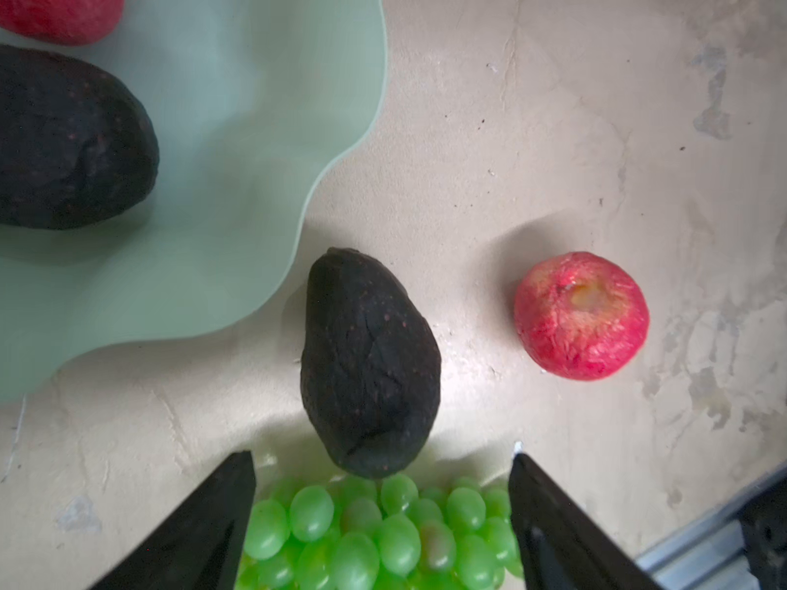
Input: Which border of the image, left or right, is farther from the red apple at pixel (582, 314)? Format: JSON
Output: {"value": "left"}
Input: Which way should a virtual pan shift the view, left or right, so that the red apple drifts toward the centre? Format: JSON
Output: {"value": "right"}
